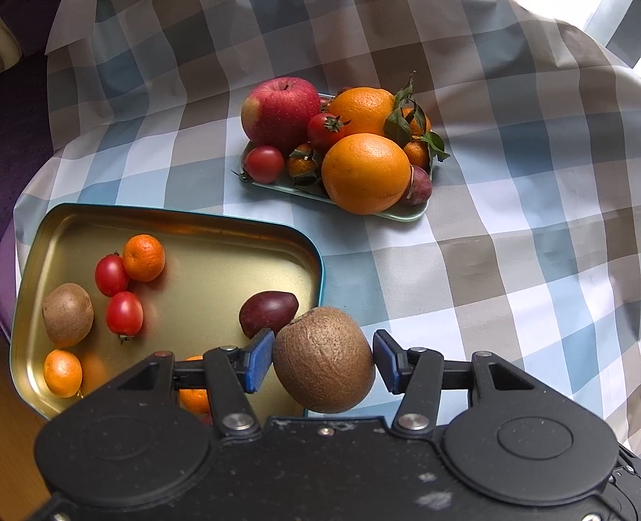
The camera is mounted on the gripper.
Operator: Measure the straight-line distance from the apple seen at (281, 112) to the gold tin seen at (208, 277). In millimeters, please.
Robot: ~154 millimeters.
Operator: Quick check: how far is the pale green plate seen at (405, 214) from the point at (123, 118), in millimeters?
Robot: ~412 millimeters.
Operator: how far away is the dark plum seen at (267, 312) from the point at (107, 250)
In millimeters, please.
Robot: ~185 millimeters.
Operator: What's the depth of the gold tin seen at (208, 277) in this frame, in millimeters?
Robot: ~240 millimeters.
Operator: What's the depth to the apple seen at (281, 112), in millimeters?
Robot: ~230 millimeters.
Operator: What distance separates the point at (444, 232) from the brown kiwi seen at (323, 367), in millimeters?
Robot: ~206 millimeters.
Operator: what is distance of the brown kiwi seen at (323, 367) to the camera
In millimeters, please.
Robot: ~121 millimeters.
Operator: Let me know the depth of the pale green plate seen at (405, 214). In millimeters, please.
Robot: ~270 millimeters.
